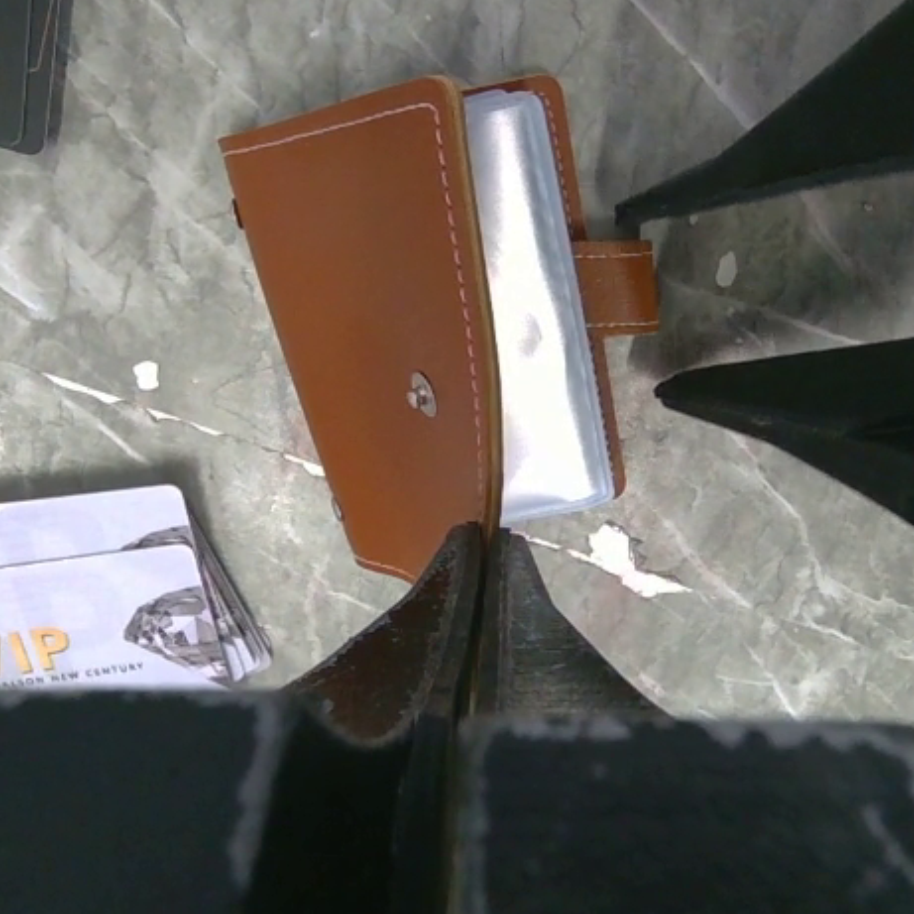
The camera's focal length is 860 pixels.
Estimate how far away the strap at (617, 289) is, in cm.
20.1
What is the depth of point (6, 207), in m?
0.19
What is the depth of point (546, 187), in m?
0.17
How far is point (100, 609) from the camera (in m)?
0.21
